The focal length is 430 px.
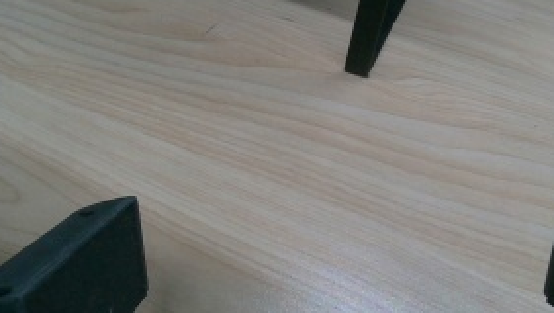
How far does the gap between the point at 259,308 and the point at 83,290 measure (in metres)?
0.052

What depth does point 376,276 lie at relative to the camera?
11.4cm

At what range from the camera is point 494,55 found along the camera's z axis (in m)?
0.217

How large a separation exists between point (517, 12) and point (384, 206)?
206mm

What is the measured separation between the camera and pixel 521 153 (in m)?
0.161

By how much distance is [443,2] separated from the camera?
259 millimetres

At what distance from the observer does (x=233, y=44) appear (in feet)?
0.636

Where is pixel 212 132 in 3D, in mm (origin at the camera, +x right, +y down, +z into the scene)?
(-22, -8, 150)

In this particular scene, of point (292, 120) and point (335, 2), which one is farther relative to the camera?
point (335, 2)

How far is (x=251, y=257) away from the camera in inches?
4.52

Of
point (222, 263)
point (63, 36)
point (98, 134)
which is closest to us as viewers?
point (222, 263)

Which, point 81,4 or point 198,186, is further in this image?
point 81,4

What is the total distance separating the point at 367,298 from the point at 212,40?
0.438ft

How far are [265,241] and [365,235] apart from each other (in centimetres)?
3.0

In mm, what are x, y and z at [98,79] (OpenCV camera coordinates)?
(-66, -28, 164)

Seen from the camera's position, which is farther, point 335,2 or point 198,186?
point 335,2

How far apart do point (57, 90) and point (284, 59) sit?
0.089m

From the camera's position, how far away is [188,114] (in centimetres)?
15.6

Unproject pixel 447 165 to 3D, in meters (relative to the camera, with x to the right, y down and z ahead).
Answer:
(0.062, 0.003, 0.151)

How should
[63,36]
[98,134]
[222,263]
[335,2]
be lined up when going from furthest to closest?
1. [335,2]
2. [63,36]
3. [98,134]
4. [222,263]

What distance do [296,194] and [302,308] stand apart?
0.126ft

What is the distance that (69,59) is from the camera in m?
0.171

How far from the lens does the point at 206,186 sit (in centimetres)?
13.1
